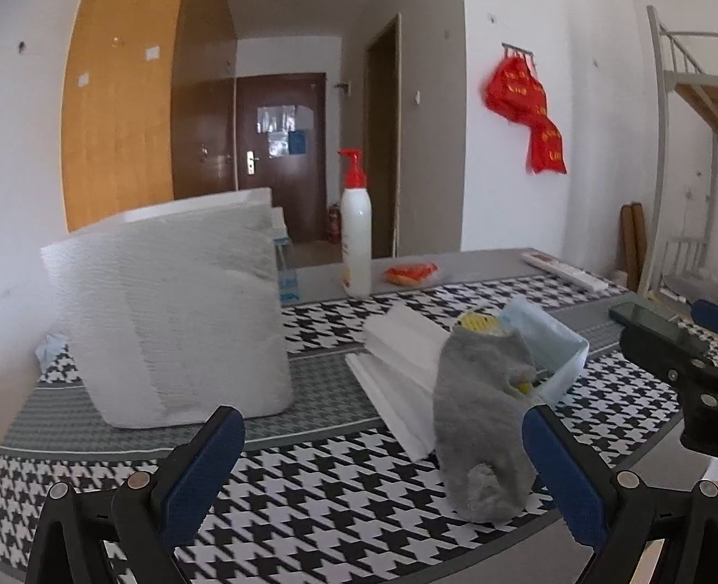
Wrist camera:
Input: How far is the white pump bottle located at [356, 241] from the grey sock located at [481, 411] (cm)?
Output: 29cm
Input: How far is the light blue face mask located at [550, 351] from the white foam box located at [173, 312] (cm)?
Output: 31cm
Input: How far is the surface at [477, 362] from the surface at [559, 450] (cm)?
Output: 16cm
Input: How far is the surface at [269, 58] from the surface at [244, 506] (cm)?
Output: 419cm
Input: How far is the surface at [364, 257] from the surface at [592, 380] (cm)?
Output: 31cm
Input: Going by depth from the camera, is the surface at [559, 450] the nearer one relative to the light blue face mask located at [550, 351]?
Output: yes
